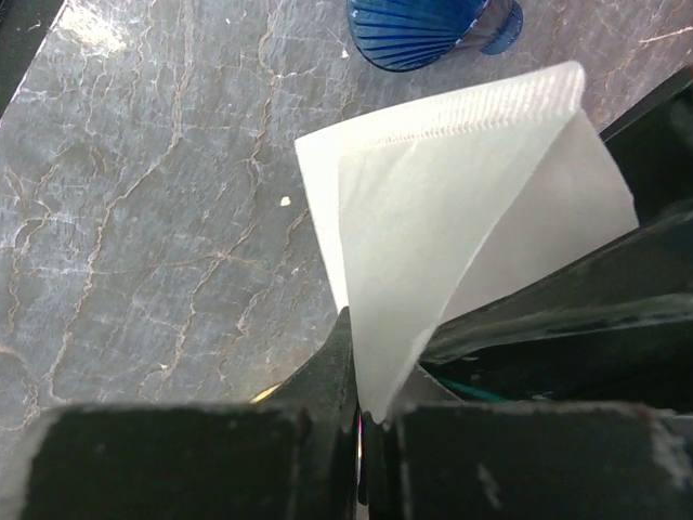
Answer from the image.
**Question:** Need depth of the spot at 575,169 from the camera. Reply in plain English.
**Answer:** Depth: 0.128 m.

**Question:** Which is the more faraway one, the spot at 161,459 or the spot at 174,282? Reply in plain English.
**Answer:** The spot at 174,282 sits farther back.

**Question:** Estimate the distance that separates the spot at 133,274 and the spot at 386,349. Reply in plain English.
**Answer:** Estimated: 0.253 m.

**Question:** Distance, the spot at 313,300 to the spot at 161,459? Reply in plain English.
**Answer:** About 0.328 m.

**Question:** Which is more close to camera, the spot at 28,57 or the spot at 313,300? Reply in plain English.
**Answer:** the spot at 28,57

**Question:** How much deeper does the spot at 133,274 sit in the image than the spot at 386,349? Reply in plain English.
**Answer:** My estimate is 0.206 m.

